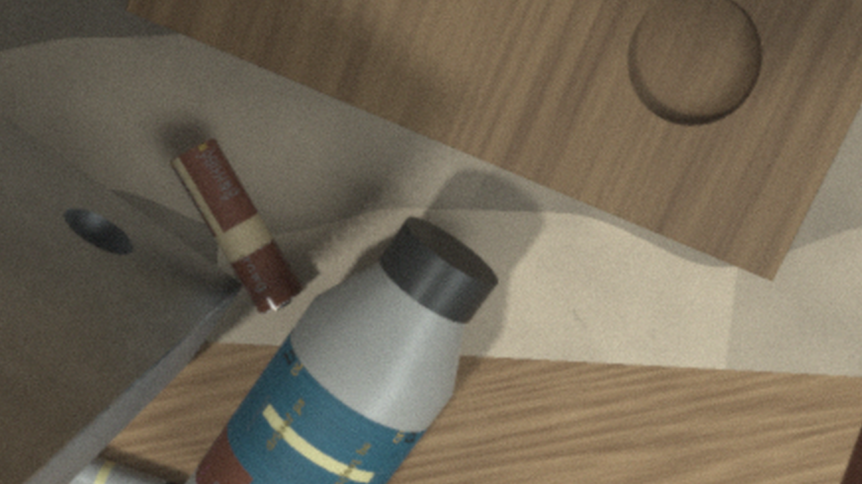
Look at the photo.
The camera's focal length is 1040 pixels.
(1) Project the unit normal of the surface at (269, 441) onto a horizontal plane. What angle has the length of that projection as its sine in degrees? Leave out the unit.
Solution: 28
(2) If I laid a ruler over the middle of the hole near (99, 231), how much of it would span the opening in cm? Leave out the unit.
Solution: 2.0
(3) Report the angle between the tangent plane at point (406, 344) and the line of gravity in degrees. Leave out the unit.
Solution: 63
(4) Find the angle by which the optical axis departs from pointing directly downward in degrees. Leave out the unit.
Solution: 14
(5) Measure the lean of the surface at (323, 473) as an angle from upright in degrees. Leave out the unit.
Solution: 77
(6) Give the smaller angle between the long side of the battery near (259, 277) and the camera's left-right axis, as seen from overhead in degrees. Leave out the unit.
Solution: 61
